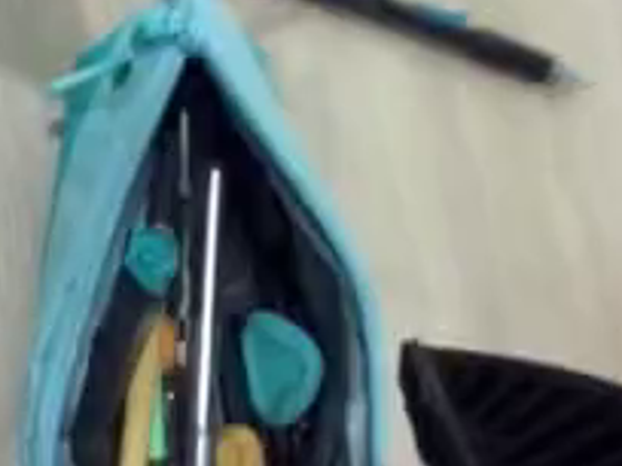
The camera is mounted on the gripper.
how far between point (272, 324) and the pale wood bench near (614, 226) 0.166 m
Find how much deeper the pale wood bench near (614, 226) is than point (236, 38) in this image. 0.117 m
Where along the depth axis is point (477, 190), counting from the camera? 0.470 m
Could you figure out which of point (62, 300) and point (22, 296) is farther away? point (22, 296)
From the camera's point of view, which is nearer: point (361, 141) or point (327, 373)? point (327, 373)
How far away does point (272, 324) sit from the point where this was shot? 0.395 m
